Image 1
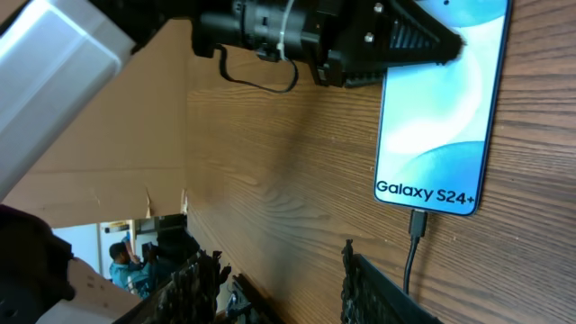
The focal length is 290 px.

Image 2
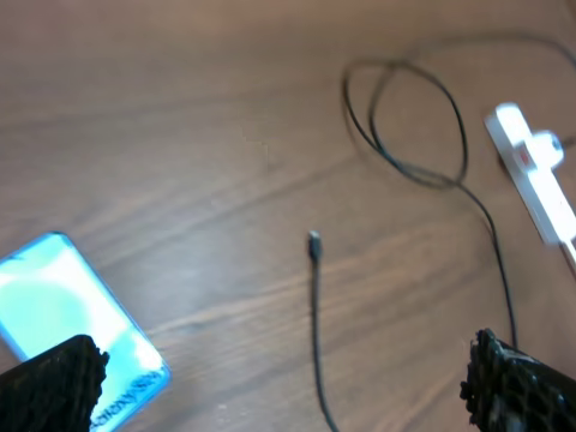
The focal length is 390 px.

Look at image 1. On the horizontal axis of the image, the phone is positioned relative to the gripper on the right.
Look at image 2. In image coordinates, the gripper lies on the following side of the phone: right.
